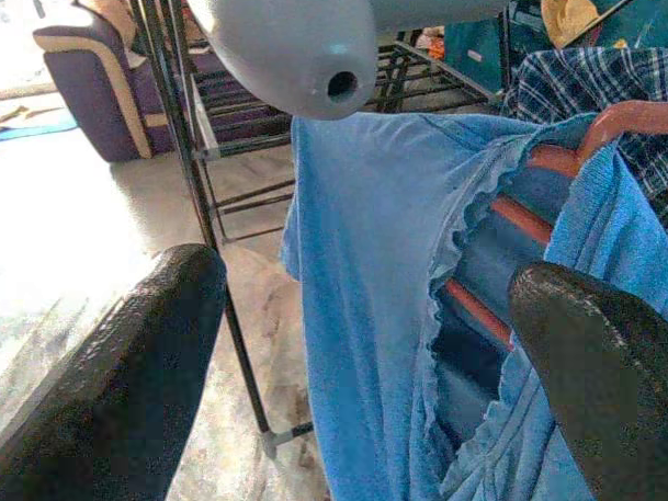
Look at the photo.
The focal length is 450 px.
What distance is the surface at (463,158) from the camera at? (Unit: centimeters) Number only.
20.9
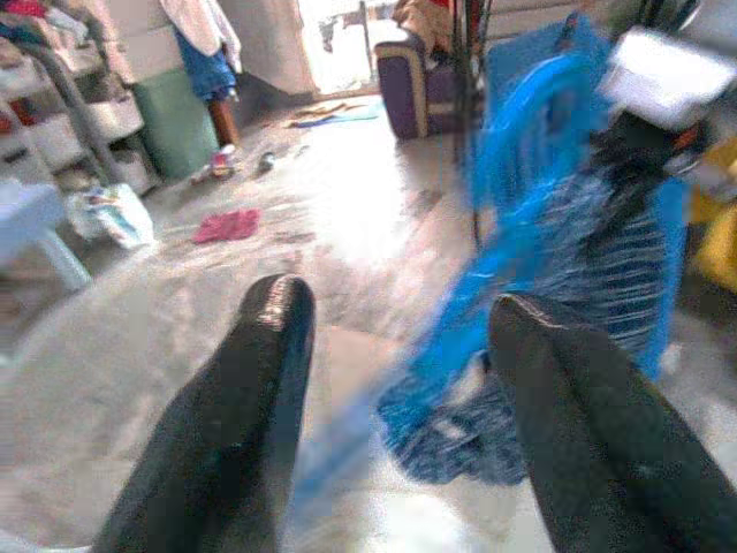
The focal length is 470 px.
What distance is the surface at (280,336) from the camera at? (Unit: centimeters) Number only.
7.3
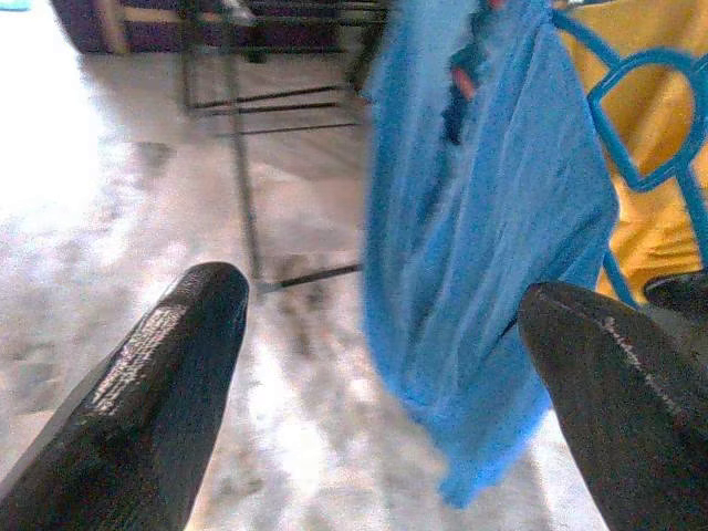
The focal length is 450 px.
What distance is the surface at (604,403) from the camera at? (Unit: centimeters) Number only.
7.2
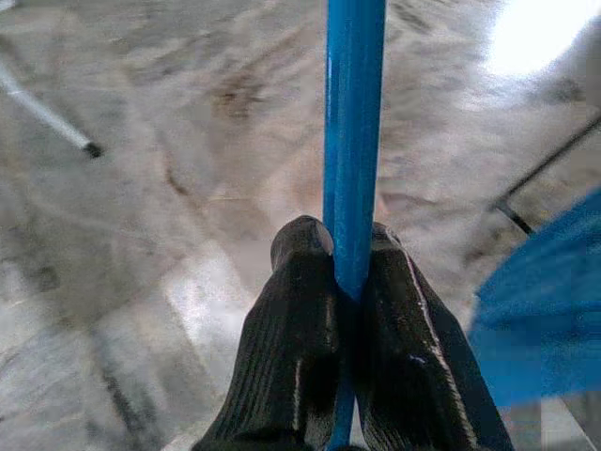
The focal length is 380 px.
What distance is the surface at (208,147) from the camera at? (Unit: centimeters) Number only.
91.3
